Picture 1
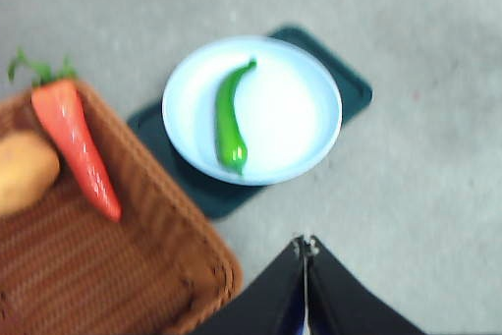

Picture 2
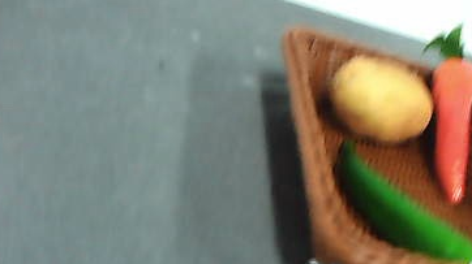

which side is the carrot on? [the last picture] right
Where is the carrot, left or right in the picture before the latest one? left
